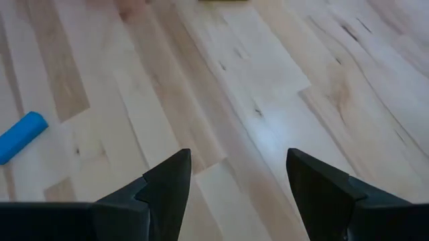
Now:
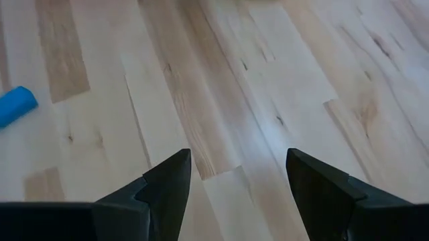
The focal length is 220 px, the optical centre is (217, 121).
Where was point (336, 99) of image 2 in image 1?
[309, 87]
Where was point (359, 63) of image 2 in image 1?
[329, 50]
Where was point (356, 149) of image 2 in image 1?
[331, 131]
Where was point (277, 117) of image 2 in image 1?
[256, 110]
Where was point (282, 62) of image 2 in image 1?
[257, 59]
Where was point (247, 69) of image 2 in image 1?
[225, 70]
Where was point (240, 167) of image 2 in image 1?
[227, 160]
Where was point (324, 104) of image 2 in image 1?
[298, 93]
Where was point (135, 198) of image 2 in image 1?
on the gripper
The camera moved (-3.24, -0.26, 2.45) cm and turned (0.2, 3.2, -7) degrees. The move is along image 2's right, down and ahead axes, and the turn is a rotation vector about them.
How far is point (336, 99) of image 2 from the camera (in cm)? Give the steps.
Match in image 1: (309, 87)
Lens distortion: small
Corrected for the turn = (309, 87) rotated by (-0.2, -3.2, 7) degrees = (298, 99)
Parallax in x = 298 - 336 = -38 px
Pixels from centre = 298 - 217 = 81 px
Depth = (focal length * move right - pixels from centre * move ahead) / parallax = (220 * (-3.24) - 81 * 2.45) / (-38) = (-712.8 - 198.45) / (-38) = -911.25 / (-38) = 24.0 cm
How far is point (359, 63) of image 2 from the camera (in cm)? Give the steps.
Match in image 1: (329, 50)
Lens distortion: small
Corrected for the turn = (329, 50) rotated by (-0.2, -3.2, 7) degrees = (321, 66)
Parallax in x = 321 - 359 = -38 px
Pixels from centre = 321 - 217 = 104 px
Depth = (focal length * move right - pixels from centre * move ahead) / parallax = (220 * (-3.24) - 104 * 2.45) / (-38) = (-712.8 - 254.8) / (-38) = -967.6 / (-38) = 25.5 cm
